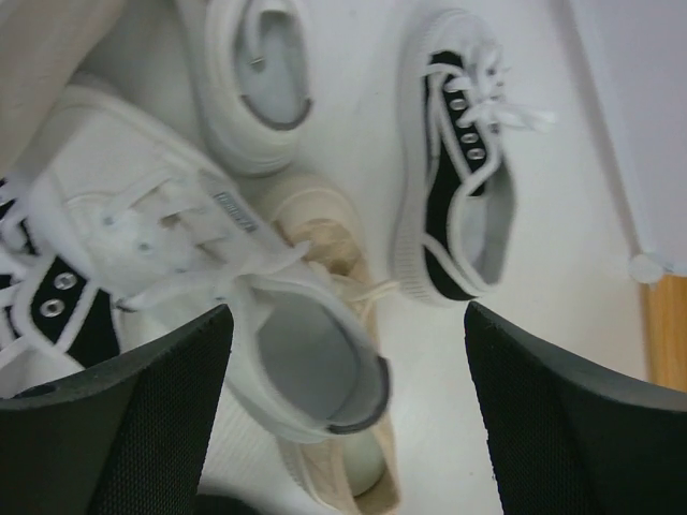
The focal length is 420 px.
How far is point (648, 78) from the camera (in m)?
0.396
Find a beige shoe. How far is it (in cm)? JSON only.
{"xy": [349, 474], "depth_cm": 29.8}
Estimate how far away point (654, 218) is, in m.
0.453
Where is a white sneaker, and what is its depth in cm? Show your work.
Position in the image: (146, 217)
Endpoints: (42, 129), (381, 415)
Apparent size = √((381 − 42)² + (415 − 129)²) = 444 px
Actual size ≈ 20.7 cm
Depth = focal length × actual size ÷ apparent size = 420 × 20.7 ÷ 444 = 19.6 cm
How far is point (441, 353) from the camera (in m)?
0.393
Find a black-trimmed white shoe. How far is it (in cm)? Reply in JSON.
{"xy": [458, 201], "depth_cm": 29.0}
